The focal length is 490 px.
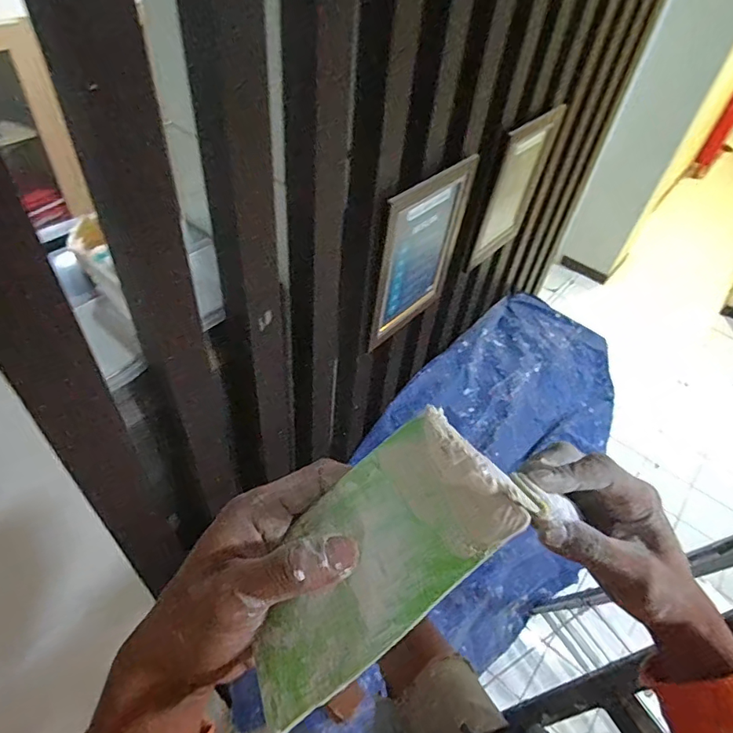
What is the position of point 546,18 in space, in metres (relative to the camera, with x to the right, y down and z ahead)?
(0.504, -0.973, 1.368)

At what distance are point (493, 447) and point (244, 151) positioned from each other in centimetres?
161.4

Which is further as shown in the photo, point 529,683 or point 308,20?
point 529,683

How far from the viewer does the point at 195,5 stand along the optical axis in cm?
74.8

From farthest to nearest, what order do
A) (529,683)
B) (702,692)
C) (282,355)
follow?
(529,683) > (282,355) > (702,692)

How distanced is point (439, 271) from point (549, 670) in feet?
6.24

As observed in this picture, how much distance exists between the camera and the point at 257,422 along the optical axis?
131.0 cm

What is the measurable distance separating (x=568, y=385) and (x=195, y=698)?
232.4cm

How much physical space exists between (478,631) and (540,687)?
0.51 m

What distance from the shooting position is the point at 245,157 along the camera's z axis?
92.0 centimetres

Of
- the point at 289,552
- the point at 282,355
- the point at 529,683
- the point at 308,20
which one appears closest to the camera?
the point at 289,552

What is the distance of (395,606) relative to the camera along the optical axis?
0.22 meters

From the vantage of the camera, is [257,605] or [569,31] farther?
[569,31]

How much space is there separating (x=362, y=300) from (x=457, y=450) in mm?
1254

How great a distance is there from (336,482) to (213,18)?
0.81 metres

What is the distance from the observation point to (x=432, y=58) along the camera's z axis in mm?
1100

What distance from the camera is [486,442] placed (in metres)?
2.12

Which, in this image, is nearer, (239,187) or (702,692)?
(702,692)

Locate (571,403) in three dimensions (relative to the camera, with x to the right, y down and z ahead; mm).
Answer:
(952, 173, 2271)

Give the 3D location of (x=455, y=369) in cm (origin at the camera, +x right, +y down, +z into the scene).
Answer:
(40.7, 1.3, 223.7)

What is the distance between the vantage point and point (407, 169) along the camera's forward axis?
125.0 cm

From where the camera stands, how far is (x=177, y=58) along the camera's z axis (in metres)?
0.80

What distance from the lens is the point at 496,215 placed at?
1.90 m
